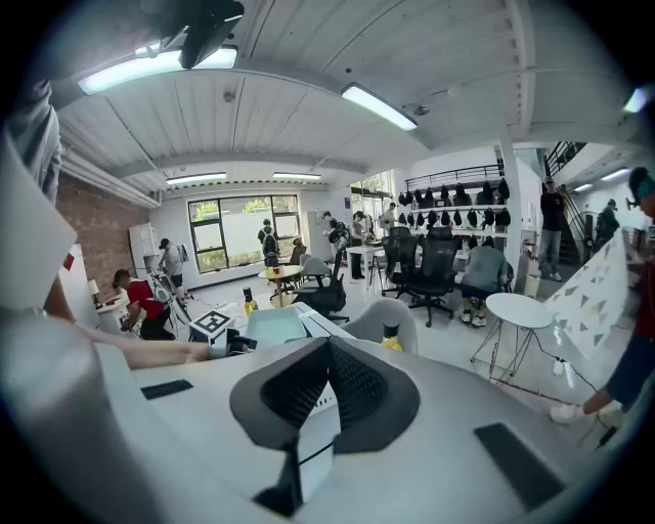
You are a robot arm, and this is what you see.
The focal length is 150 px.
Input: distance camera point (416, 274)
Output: About 207 centimetres
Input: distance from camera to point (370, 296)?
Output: About 261 centimetres
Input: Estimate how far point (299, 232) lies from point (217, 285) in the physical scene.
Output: About 315 centimetres
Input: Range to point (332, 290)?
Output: About 159 centimetres
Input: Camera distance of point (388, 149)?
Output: About 282 centimetres
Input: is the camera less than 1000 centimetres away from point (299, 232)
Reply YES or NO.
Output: YES
